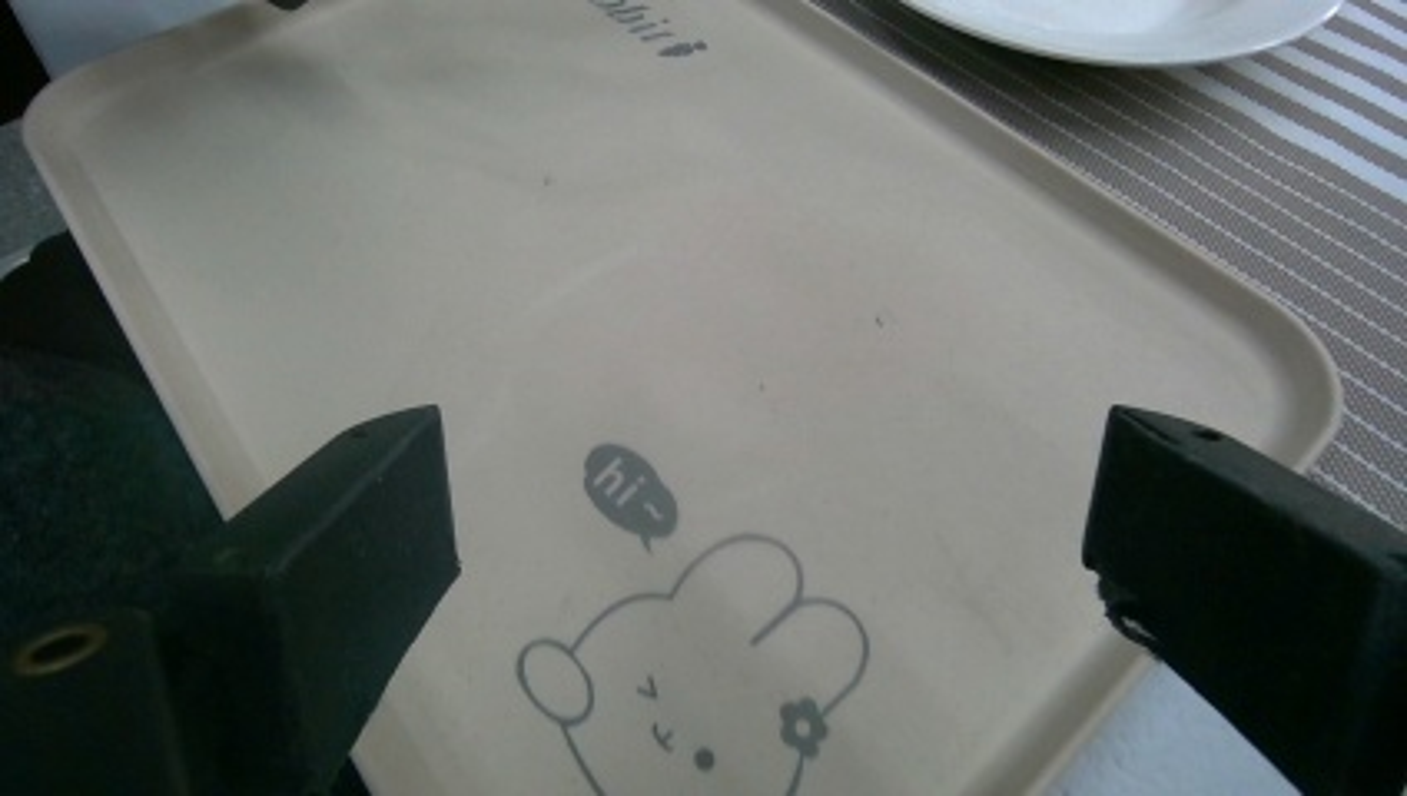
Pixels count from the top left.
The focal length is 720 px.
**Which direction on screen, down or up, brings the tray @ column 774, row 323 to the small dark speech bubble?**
down

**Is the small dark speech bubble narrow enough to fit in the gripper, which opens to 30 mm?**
yep

